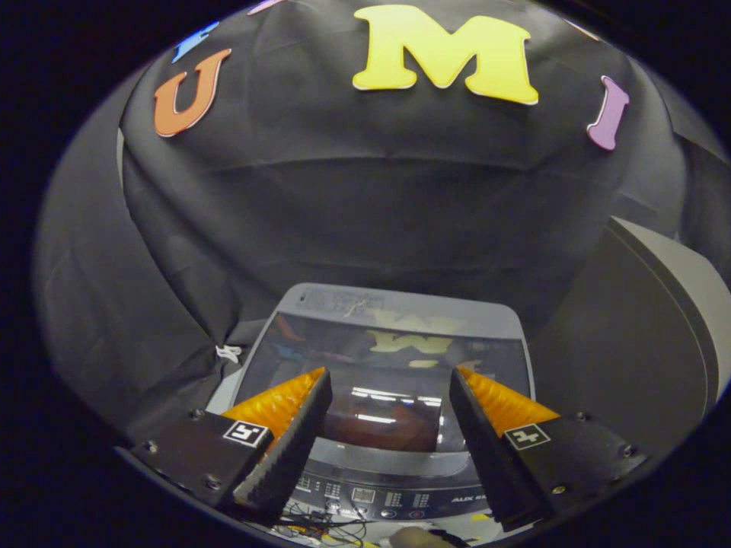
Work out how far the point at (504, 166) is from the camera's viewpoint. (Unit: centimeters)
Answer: About 40.9 cm
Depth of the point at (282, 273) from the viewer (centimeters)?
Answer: About 73.1 cm
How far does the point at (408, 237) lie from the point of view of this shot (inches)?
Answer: About 23.0 in
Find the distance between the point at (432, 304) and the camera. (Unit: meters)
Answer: About 0.292 m
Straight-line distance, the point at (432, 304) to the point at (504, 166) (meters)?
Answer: About 0.386 m
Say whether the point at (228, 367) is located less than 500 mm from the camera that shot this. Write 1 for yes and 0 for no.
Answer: 0
